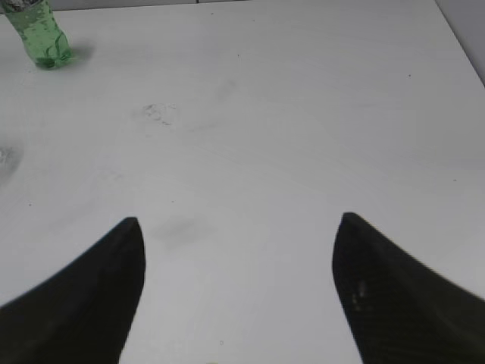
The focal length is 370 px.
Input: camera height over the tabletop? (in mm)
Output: 333 mm
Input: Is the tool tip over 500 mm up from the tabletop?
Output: no
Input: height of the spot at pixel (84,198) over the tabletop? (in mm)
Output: 0 mm
